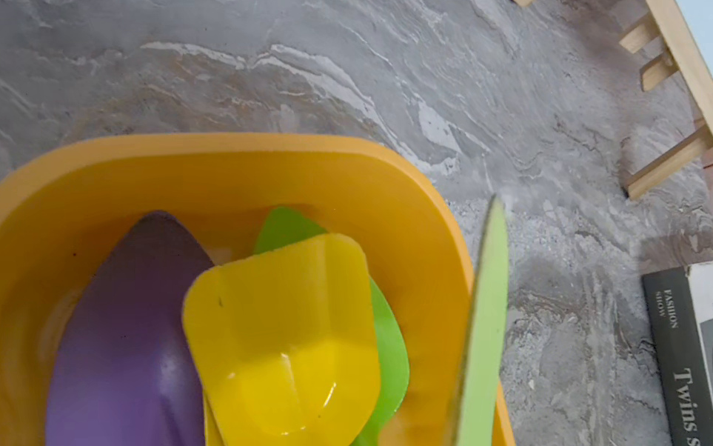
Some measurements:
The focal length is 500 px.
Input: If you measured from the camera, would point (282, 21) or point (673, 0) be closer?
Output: Point (282, 21)
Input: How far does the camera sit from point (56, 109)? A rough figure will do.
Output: 20 cm
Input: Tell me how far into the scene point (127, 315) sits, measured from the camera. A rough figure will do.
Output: 17 cm
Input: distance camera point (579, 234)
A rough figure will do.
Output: 36 cm
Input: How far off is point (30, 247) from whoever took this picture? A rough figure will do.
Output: 15 cm
